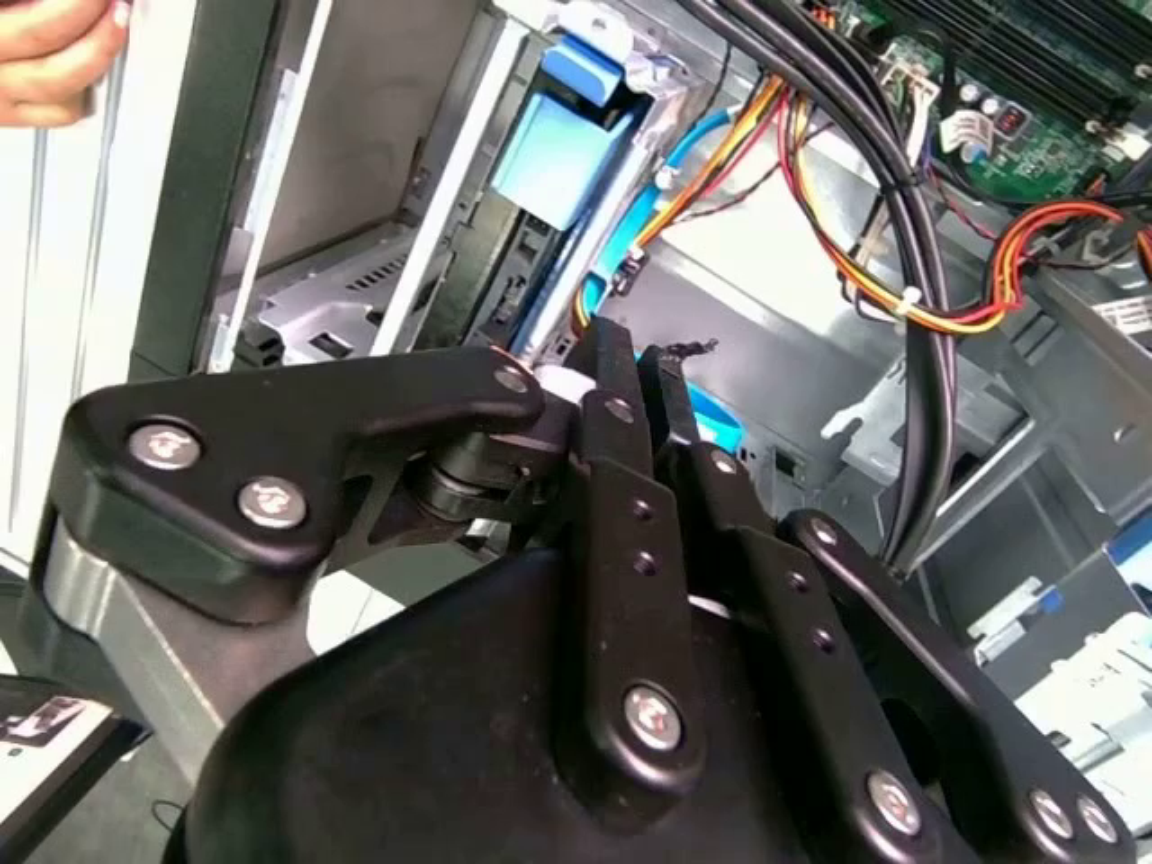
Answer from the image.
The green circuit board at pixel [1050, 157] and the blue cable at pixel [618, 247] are 16.6 centimetres apart.
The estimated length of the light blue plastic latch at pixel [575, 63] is 1.7 centimetres.
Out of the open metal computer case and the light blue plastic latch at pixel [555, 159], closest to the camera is the light blue plastic latch.
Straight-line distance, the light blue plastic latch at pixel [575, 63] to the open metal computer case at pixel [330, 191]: 13.2 centimetres.
